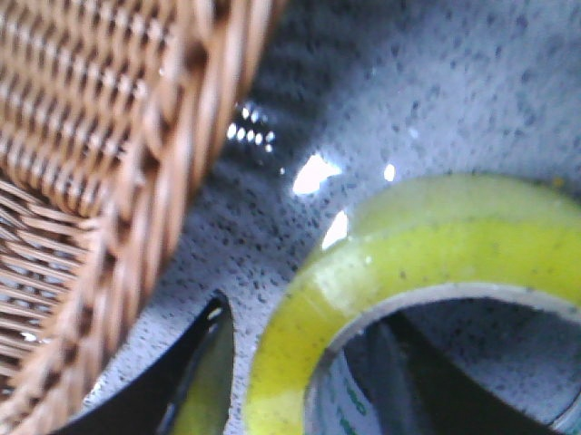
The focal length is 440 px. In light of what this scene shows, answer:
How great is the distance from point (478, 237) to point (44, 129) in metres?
0.139

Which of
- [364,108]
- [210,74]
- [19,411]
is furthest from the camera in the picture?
[364,108]

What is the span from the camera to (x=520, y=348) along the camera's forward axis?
13.9 centimetres

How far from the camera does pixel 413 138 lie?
0.434 feet

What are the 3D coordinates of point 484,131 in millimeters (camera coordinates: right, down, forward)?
(54, -22, 127)

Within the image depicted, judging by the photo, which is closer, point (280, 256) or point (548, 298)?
point (548, 298)

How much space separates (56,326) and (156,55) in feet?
0.265

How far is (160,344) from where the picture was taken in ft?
0.570

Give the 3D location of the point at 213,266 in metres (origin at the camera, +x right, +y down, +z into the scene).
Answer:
(-0.029, 0.021, 0.159)

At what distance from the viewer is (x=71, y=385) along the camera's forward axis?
0.101 metres

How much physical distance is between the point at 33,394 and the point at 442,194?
0.108 metres

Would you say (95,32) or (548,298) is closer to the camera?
(548,298)

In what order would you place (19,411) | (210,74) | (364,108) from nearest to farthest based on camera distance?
(210,74), (19,411), (364,108)

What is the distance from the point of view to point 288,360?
0.101m

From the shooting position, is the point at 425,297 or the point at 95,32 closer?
the point at 425,297

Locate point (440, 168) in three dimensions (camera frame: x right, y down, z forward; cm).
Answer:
(4.4, -1.2, 13.2)

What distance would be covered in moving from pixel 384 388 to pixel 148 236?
0.192 ft

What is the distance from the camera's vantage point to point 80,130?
0.146 m

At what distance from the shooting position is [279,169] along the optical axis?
5.71 inches

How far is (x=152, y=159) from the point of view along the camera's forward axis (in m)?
0.084

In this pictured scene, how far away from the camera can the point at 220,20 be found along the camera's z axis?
7.2 centimetres

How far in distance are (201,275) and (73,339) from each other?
0.215 feet
